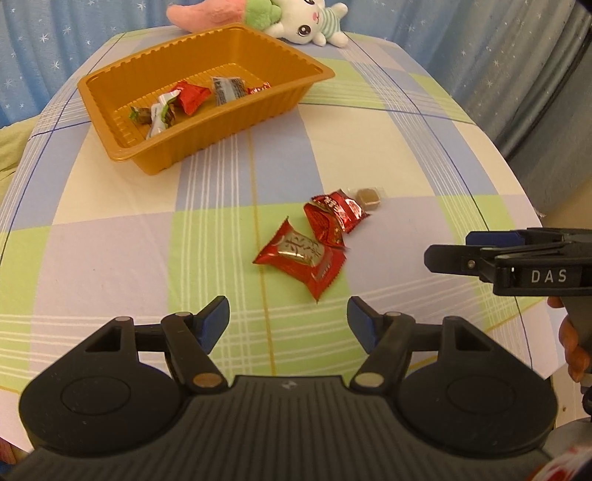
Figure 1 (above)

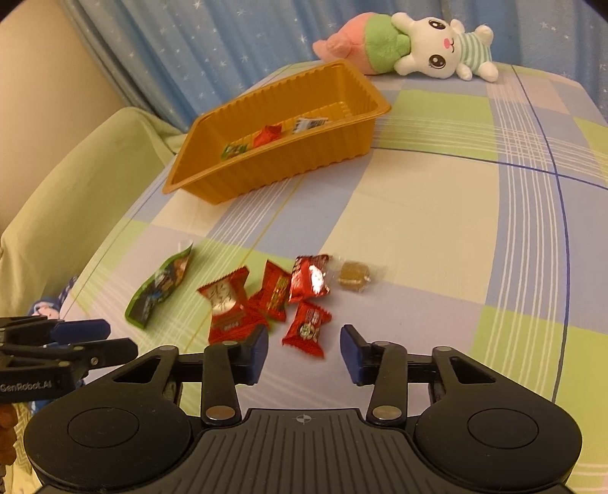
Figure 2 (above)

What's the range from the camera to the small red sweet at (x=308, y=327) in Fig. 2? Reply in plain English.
I'd estimate 0.198 metres.
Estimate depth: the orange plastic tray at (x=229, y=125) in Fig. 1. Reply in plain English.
Roughly 0.280 metres.
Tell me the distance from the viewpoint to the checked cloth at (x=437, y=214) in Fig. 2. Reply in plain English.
0.236 metres, roughly.
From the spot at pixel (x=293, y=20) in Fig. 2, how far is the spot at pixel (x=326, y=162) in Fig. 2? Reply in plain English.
Just about 0.627 metres.
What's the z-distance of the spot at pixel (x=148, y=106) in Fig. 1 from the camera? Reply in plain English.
Roughly 0.316 metres.
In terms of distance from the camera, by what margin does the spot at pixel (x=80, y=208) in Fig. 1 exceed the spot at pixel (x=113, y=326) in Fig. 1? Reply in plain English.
Something like 0.149 metres.
